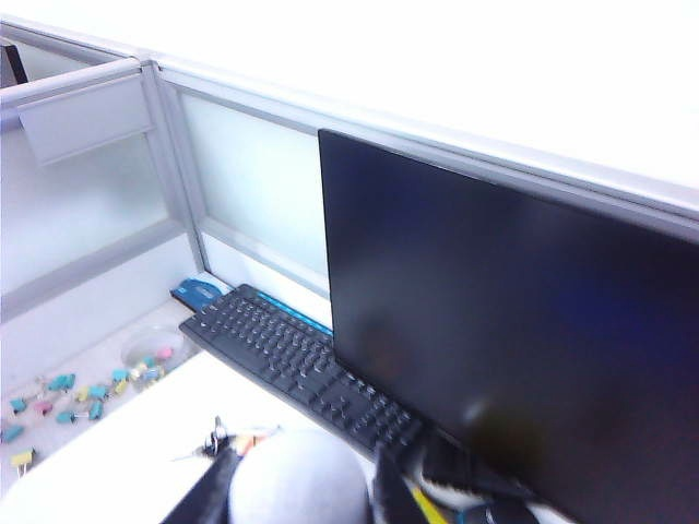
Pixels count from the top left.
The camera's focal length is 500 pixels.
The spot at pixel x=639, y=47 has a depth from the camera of 39.2 cm.
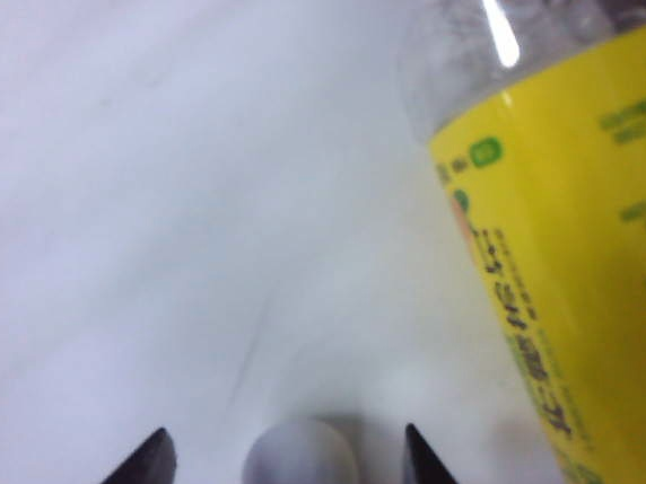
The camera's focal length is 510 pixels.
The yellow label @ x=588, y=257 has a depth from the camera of 7.9 cm.
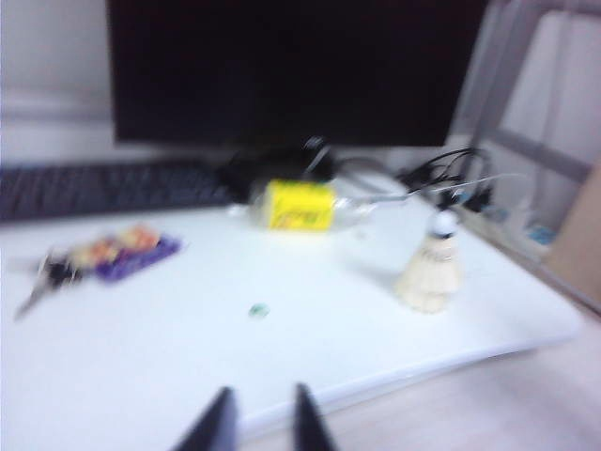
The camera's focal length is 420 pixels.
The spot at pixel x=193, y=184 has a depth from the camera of 58.2 cm.
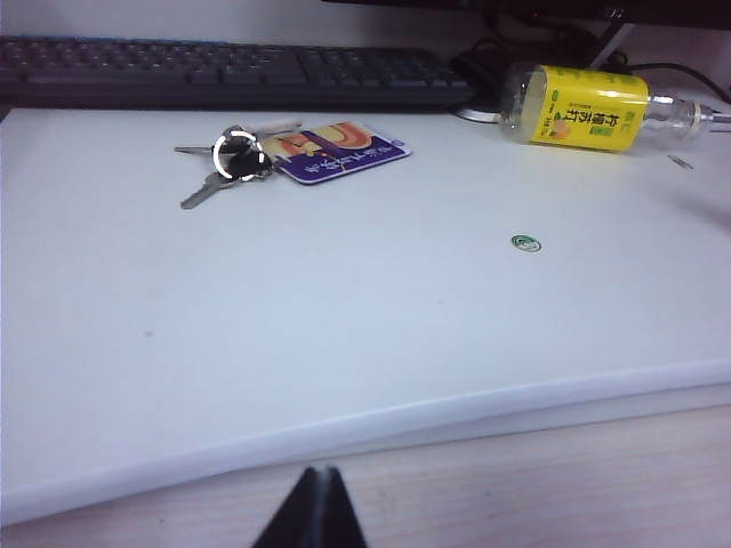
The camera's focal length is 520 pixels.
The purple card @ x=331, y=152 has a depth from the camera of 37.8 cm.
